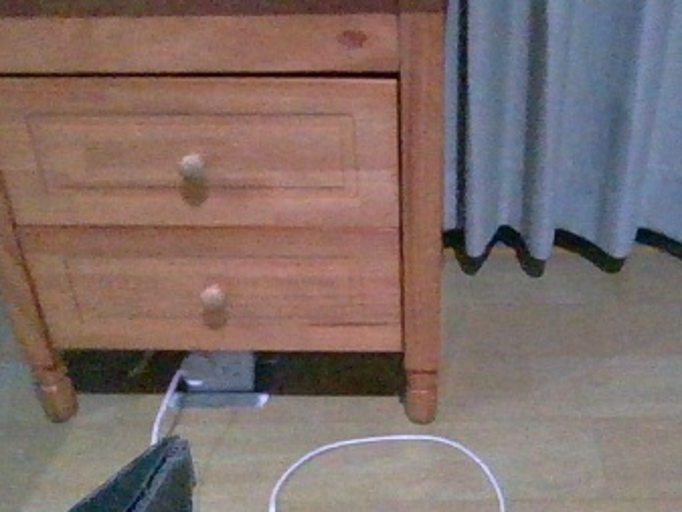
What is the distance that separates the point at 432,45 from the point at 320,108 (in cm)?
11.9

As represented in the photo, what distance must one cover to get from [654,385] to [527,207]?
11.73 inches

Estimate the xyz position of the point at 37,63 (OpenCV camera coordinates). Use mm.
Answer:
(-274, -175, 783)

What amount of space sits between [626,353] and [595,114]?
0.321 m

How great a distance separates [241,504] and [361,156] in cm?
38.1

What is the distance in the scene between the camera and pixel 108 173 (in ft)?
2.697

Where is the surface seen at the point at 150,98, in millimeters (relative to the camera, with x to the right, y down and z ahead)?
(-174, -147, 786)

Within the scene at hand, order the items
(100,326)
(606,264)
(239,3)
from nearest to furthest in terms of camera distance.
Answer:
(239,3)
(100,326)
(606,264)

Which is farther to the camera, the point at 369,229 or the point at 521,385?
the point at 521,385

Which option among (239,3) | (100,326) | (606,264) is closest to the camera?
(239,3)

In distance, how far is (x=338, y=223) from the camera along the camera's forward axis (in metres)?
0.807

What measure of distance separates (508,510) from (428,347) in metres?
0.192

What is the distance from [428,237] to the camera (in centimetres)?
79.9

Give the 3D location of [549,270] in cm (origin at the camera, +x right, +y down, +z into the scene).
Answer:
(32.4, 2.2, 122.3)

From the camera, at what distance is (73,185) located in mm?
832

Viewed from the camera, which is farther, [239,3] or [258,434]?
[258,434]

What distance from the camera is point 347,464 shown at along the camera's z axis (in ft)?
2.920

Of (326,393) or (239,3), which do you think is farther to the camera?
(326,393)

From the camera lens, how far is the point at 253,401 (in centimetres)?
100.8

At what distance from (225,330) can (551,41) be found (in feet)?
1.693

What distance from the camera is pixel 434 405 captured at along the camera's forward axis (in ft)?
2.997

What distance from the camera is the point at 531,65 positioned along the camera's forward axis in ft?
3.308

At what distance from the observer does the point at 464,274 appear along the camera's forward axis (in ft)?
4.058
